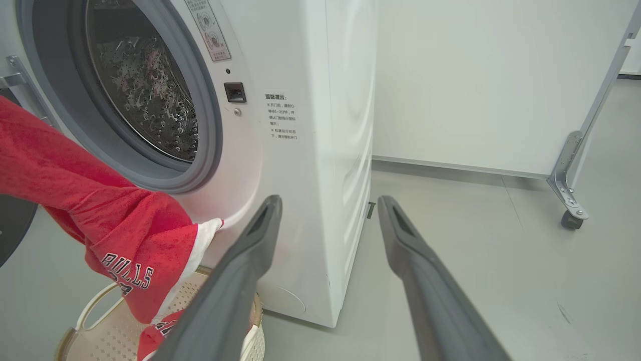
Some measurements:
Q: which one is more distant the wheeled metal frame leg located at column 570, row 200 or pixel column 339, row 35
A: wheeled metal frame leg located at column 570, row 200
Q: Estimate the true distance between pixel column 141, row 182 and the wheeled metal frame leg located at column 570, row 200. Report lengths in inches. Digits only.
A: 41.3
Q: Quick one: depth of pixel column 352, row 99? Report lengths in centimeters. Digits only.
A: 38.4
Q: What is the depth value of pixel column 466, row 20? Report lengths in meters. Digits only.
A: 0.606
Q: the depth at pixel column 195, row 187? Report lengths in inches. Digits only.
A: 14.4
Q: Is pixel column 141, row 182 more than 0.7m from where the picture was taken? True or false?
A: false
